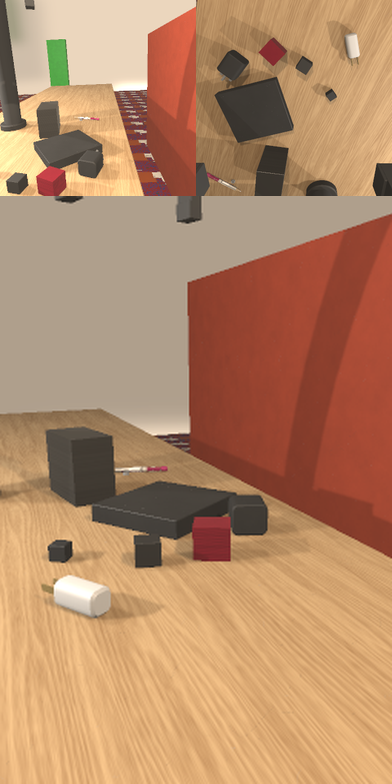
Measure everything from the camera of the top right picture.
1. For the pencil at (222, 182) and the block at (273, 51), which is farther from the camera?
The pencil.
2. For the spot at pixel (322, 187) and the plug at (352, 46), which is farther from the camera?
The spot at pixel (322, 187).
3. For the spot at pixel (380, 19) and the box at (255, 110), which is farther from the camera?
The box at (255, 110).
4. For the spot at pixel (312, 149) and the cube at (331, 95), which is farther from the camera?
The spot at pixel (312, 149).
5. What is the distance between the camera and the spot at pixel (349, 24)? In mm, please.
384 mm.
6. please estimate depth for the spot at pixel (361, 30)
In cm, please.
38.6 cm.
